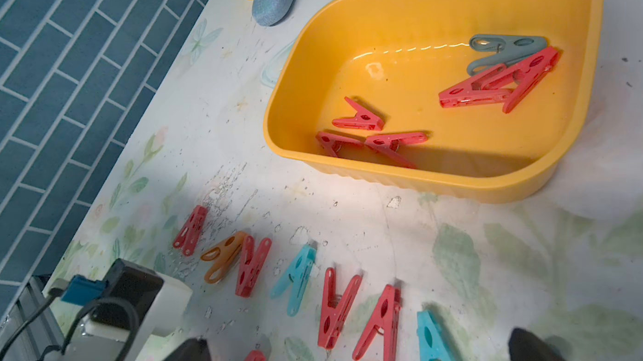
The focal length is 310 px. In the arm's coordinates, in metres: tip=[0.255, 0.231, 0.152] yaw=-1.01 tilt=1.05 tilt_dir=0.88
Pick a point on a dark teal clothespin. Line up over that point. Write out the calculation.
Dark teal clothespin: at (433, 345)
Spot straight below the gripper: (455, 352)
Error right in the picture ~ -0.012 m
Error up in the picture ~ 0.004 m
Picture right, in the arm's axes = (cos(yaw), sin(yaw)) = (cos(-1.01), sin(-1.01)) = (0.532, -0.847)
Picture up, in the arm's axes = (-sin(yaw), cos(yaw)) = (0.847, 0.532)
Move = error right * picture right + error up * picture up = -0.012 * (0.532, -0.847) + 0.004 * (0.847, 0.532) = (-0.003, 0.012) m
New position = tip + move = (0.255, 0.231) + (-0.003, 0.012) = (0.252, 0.243) m
Length of the move = sqrt((-0.003)**2 + 0.012**2) = 0.012 m
Lined up before the move (within 0.02 m)? 0.012 < 0.02, so yes
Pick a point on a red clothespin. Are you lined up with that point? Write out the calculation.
Red clothespin: at (384, 318)
Spot straight below the gripper: (455, 352)
Error right in the picture ~ -0.045 m
Error up in the picture ~ 0.020 m
Picture right, in the arm's axes = (cos(yaw), sin(yaw)) = (cos(-1.01), sin(-1.01)) = (0.532, -0.847)
Picture up, in the arm's axes = (-sin(yaw), cos(yaw)) = (0.847, 0.532)
Move = error right * picture right + error up * picture up = -0.045 * (0.532, -0.847) + 0.020 * (0.847, 0.532) = (-0.007, 0.049) m
New position = tip + move = (0.255, 0.231) + (-0.007, 0.049) = (0.248, 0.280) m
Length of the move = sqrt((-0.007)**2 + 0.049**2) = 0.049 m
Lined up (within 0.02 m)? 0.049 >= 0.02, so no
